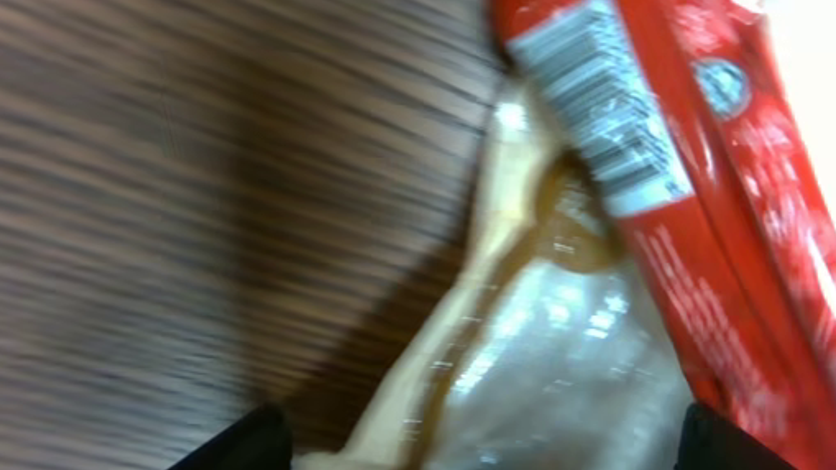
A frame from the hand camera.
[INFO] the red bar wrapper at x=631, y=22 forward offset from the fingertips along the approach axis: 1.9 cm
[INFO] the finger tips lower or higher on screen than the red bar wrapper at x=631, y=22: lower
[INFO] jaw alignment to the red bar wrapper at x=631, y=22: 2.5 cm right and 6.7 cm up
